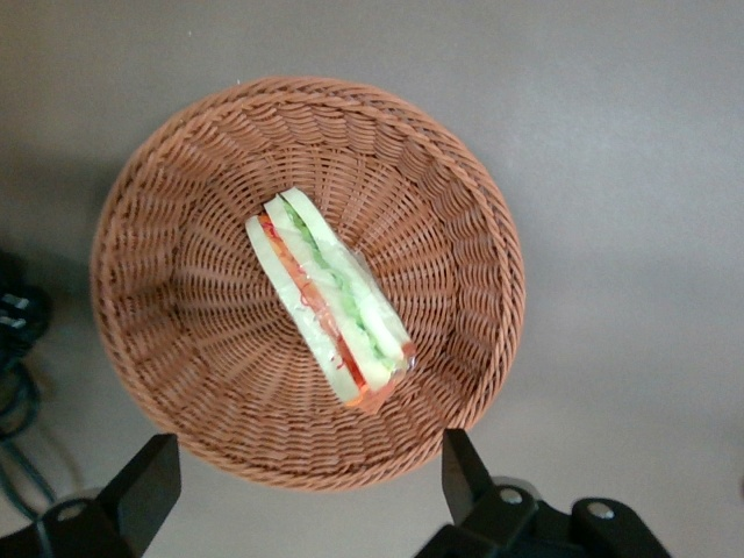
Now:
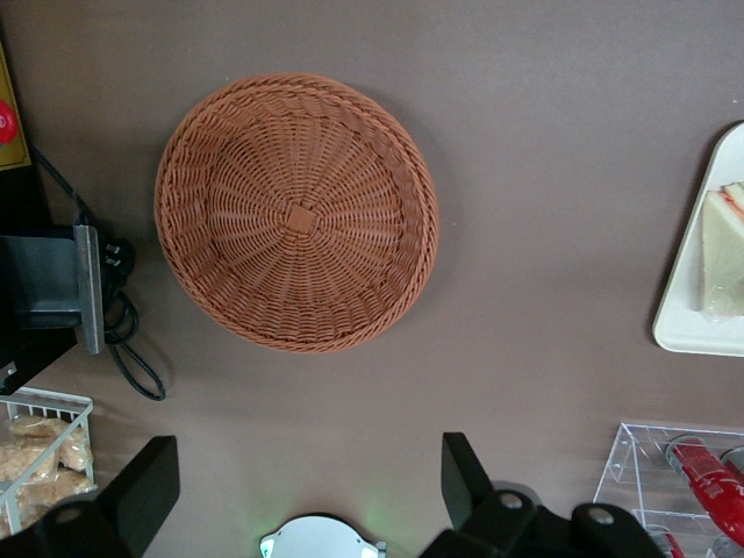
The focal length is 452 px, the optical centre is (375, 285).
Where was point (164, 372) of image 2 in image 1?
[65, 483]
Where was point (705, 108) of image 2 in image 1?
out of view
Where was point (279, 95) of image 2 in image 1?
[318, 113]
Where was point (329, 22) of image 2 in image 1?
[399, 29]
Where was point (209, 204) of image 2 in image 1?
[180, 254]
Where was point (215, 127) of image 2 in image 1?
[211, 144]
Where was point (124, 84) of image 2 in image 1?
[81, 65]
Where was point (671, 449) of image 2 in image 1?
out of view
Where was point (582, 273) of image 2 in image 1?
[677, 407]
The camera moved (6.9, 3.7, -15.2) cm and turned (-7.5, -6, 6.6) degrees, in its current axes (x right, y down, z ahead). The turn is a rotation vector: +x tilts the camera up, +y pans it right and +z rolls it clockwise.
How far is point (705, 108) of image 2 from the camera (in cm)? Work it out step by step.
Same point in image 1: out of view, so can't triangulate
Depth by eye ≈ 44.5 cm
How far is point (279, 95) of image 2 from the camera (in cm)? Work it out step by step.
Same point in image 1: (318, 113)
Lens distortion: small
Corrected for the turn = (318, 113) rotated by (7.5, 6, -6.6) degrees = (340, 49)
Parallax in x = 340 - 279 = 61 px
Pixels from centre = 340 - 375 = -35 px
Depth = (focal length * move right - pixels from centre * move ahead) / parallax = (452 * 6.9 - (-35) * (-15.2)) / 61 = (3118.8 - 532) / 61 = 2586.8 / 61 = 42.4 cm
